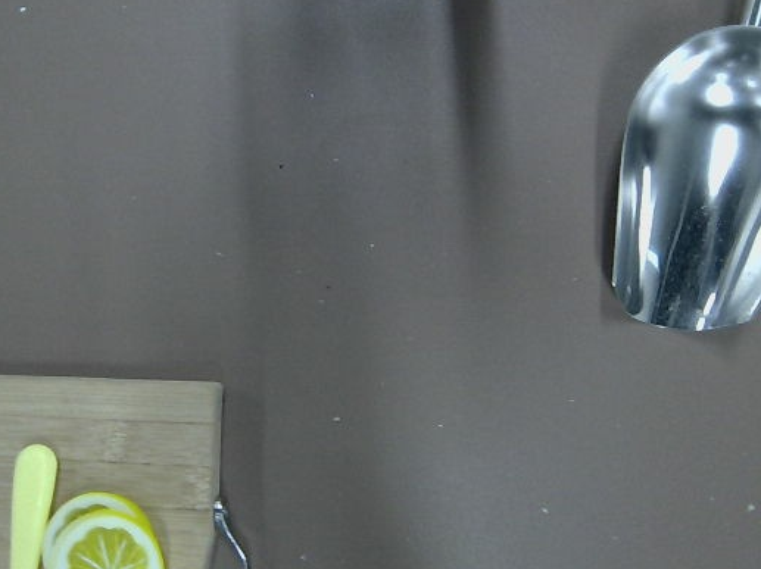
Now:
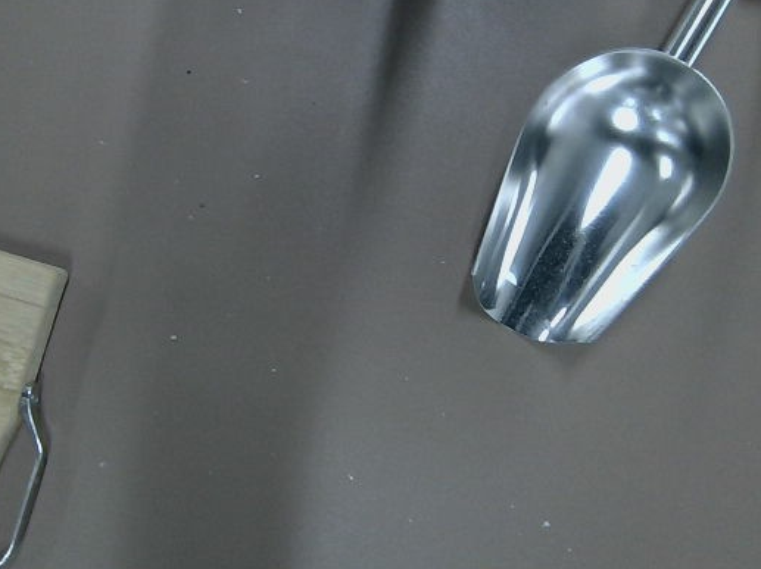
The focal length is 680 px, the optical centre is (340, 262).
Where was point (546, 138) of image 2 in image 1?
[650, 132]
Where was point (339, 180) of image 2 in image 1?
[450, 227]
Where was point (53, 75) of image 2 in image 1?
[157, 204]
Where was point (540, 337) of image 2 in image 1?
[697, 327]
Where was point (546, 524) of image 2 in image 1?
[751, 507]
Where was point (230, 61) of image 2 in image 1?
[315, 144]
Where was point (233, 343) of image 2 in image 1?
[394, 409]
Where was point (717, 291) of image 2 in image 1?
out of view
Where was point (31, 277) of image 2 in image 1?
[193, 398]
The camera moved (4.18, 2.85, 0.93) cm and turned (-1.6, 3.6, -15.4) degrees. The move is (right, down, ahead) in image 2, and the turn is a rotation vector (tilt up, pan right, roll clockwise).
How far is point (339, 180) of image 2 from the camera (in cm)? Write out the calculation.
Match in image 1: (450, 227)
Lens distortion: small
Corrected for the turn = (450, 227) rotated by (1.6, -3.6, 15.4) degrees = (415, 233)
Disparity in x = 415 - 339 = 76 px
Pixels from centre = 415 - 340 = 75 px
Depth = (focal length * move right - pixels from centre * move ahead) / disparity = (680 * 4.18 - 75 * 0.93) / 76 = (2842.4 - 69.75) / 76 = 2772.65 / 76 = 36.5 cm
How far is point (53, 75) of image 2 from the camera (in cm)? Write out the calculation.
Match in image 1: (157, 204)
Lens distortion: small
Corrected for the turn = (157, 204) rotated by (1.6, -3.6, 15.4) degrees = (135, 130)
Disparity in x = 135 - 53 = 82 px
Pixels from centre = 135 - 340 = -205 px
Depth = (focal length * move right - pixels from centre * move ahead) / disparity = (680 * 4.18 - (-205) * 0.93) / 82 = (2842.4 - (-190.65)) / 82 = 3033.05 / 82 = 37.0 cm
